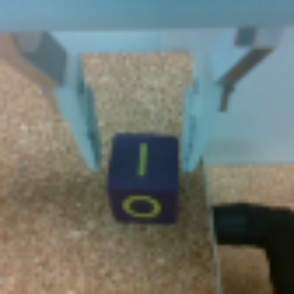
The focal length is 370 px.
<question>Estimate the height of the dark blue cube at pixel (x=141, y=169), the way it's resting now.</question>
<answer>Its top is 41 mm up.</answer>
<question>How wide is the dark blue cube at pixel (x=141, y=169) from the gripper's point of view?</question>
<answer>It's about 32 mm across.</answer>
